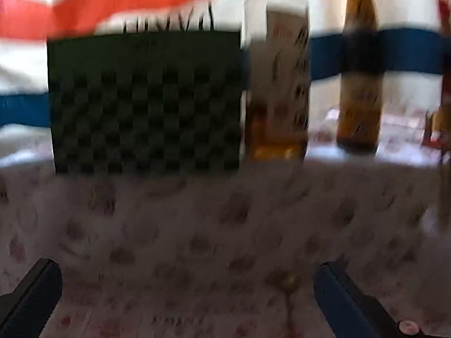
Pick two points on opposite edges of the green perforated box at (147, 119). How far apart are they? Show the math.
Actual size ≈ 12.6 cm
Opposite edges: (144, 30), (149, 174)
Size in the image = sqrt((149 - 144)^2 + (174 - 30)^2) = 144 px
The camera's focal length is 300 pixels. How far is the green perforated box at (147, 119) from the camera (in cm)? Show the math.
Distance from the camera = focal length * actual size / size in the image = 300 * 12.6 / 144 = 26.2 cm
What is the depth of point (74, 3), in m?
0.29
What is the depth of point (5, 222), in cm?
30.1
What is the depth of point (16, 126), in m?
0.32
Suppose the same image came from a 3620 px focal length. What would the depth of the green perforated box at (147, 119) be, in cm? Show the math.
Distance from the camera = focal length * actual size / size in the image = 3620 * 12.6 / 144 = 316.8 cm
